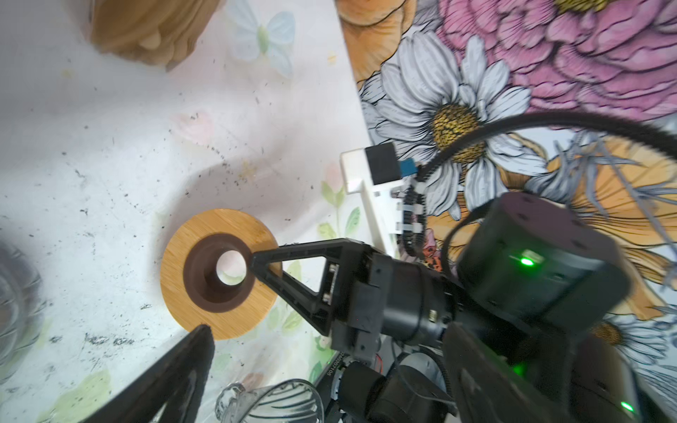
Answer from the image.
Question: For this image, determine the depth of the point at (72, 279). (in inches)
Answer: 6.8 inches

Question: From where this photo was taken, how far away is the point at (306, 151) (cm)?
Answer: 33.4 centimetres

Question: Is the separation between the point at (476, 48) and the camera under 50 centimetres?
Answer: Yes

